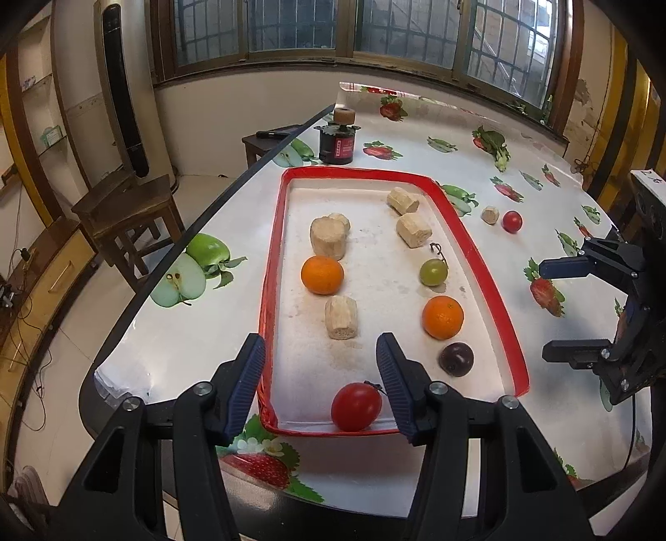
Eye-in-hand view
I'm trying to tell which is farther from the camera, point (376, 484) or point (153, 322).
Point (153, 322)
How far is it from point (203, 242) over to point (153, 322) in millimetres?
Around 96 mm
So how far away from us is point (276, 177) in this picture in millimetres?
Around 337 mm
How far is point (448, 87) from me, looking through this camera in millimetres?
Around 956 mm
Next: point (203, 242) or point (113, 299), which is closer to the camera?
Point (203, 242)
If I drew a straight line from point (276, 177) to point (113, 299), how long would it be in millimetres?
Around 1232 mm
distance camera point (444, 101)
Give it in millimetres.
Around 1024 mm
